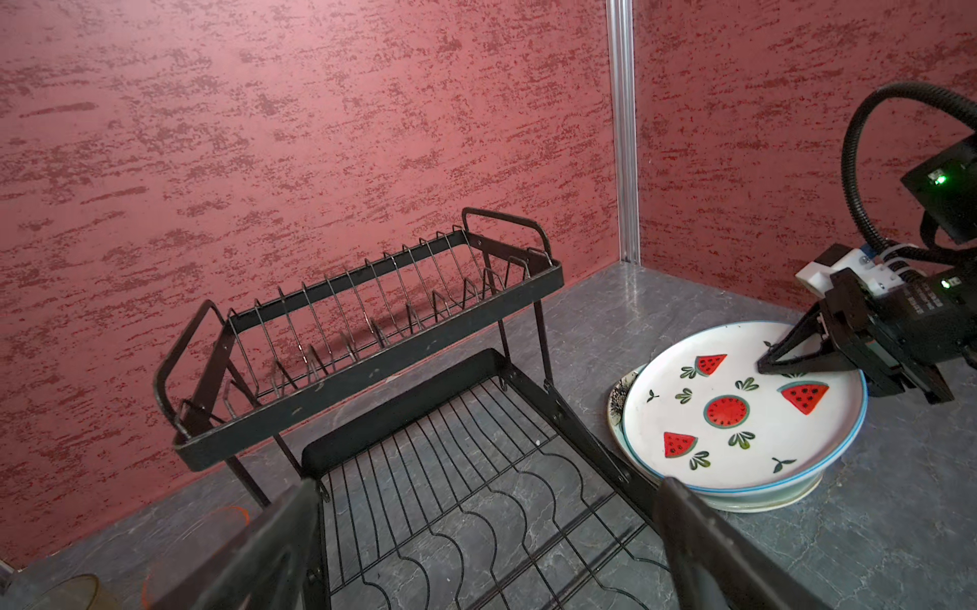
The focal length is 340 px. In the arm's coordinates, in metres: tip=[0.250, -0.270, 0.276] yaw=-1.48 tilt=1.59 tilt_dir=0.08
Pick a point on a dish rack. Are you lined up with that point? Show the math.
Dish rack: pixel (463, 500)
Where the gripper would land, going straight down: below the image
Offset right in the image: about -0.070 m
Offset up in the image: about 0.185 m
Image right, in the arm's axes = (cos(yaw), sin(yaw)) = (cos(-1.48), sin(-1.48)) = (0.091, -0.996)
Image up, in the arm's axes = (-sin(yaw), cos(yaw)) = (0.996, 0.091)
Move = offset right * image right + offset up * image up = -0.070 * (0.091, -0.996) + 0.185 * (0.996, 0.091) = (0.178, 0.087) m
Goal = tip + move = (0.250, -0.270) + (0.178, 0.087) = (0.428, -0.183) m
Length of the move = sqrt(0.178^2 + 0.087^2) = 0.198 m
Lined up (within 0.02 m)? 0.198 >= 0.02, so no
